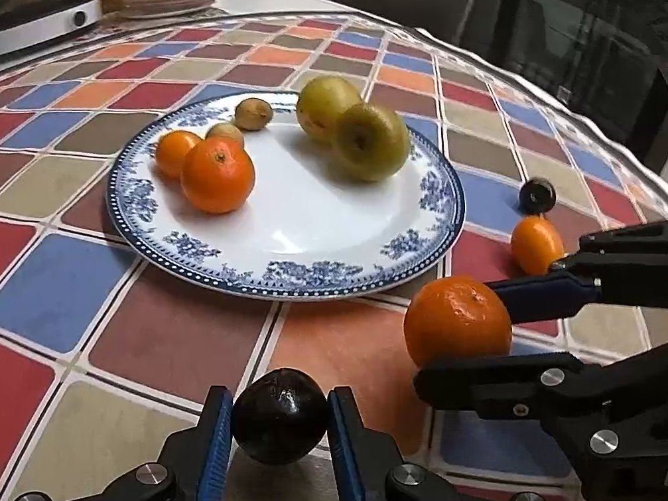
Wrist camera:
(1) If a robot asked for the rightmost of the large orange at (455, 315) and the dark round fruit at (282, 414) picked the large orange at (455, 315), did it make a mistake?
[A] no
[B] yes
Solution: [A]
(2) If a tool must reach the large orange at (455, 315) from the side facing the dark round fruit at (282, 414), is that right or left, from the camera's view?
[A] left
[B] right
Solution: [A]
